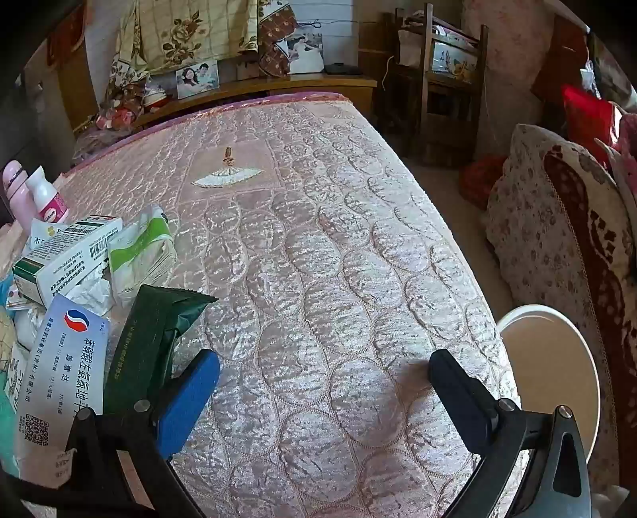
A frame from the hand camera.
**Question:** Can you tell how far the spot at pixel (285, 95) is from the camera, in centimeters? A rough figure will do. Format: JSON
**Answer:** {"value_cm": 44}

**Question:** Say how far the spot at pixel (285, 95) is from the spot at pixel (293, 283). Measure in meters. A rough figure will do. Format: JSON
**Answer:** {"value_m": 0.53}

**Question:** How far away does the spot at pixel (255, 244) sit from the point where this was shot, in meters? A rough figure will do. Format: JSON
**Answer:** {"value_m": 0.16}

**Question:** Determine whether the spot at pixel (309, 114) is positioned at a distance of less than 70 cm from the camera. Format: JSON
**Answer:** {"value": true}

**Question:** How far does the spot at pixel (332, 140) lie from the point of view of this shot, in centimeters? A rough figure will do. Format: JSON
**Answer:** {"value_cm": 26}

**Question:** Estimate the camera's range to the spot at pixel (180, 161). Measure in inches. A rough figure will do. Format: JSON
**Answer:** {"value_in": 10}

